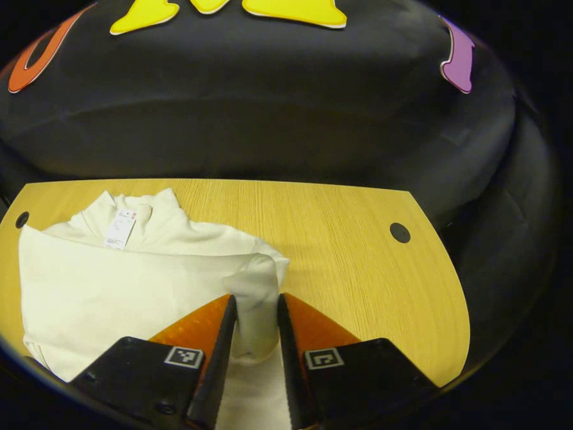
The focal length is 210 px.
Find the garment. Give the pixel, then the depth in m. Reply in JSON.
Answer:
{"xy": [111, 287], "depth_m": 0.173}

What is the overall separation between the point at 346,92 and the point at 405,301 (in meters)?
0.396

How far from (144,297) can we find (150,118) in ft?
0.933

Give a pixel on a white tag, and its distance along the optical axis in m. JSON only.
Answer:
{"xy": [119, 229], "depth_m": 0.265}

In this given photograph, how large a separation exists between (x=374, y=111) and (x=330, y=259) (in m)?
0.294

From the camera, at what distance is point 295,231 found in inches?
13.74

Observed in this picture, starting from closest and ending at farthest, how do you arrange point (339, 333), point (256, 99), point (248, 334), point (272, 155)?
point (339, 333) < point (248, 334) < point (256, 99) < point (272, 155)

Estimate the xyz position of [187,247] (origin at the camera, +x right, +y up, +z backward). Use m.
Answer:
(-0.145, -0.055, -0.277)

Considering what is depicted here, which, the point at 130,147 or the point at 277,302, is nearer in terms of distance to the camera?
the point at 277,302

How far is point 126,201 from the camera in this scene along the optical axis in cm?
29.8

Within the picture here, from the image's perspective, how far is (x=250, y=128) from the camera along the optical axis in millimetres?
280

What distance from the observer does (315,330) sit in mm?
89

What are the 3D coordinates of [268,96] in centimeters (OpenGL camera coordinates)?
(-2.1, 18.8, -24.2)

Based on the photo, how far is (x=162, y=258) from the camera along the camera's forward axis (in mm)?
216

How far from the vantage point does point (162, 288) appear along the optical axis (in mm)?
189

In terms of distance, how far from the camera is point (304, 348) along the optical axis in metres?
0.073

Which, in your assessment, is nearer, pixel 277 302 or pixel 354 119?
pixel 277 302

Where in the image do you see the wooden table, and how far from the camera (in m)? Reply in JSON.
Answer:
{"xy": [355, 249], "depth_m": 0.347}

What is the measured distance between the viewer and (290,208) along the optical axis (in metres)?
0.379

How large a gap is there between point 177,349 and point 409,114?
43.3 cm
